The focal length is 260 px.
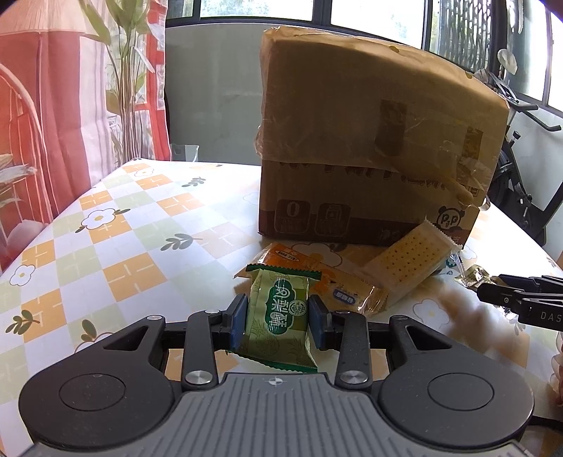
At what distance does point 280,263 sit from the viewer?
0.736 ft

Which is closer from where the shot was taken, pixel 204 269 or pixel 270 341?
pixel 270 341

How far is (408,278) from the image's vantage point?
22.6 cm

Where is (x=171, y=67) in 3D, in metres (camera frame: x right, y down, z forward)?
(-0.569, -0.929, 1.124)

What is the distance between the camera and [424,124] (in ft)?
0.705

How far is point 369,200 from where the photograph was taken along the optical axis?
268mm

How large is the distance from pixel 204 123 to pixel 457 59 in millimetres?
1861

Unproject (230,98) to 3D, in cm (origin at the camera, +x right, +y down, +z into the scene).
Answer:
(-24.7, -75.8, 127.2)

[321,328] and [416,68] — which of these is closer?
[321,328]

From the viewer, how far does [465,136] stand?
21.8 cm

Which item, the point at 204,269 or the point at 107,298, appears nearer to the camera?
the point at 107,298

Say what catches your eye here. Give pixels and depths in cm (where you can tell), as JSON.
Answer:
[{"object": "exercise bike", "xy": [509, 186]}, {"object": "flowered checked cloth", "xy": [116, 225], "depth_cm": 30.2}, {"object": "gold packet", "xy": [473, 278], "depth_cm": 24.4}, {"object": "green snack packet", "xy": [278, 313], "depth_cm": 13.5}]

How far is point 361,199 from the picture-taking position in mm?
268

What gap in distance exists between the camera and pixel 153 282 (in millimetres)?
231

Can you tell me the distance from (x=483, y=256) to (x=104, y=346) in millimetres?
439

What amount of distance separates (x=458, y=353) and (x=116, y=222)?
369mm

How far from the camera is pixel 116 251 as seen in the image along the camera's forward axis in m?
0.261

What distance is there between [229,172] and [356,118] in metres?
0.304
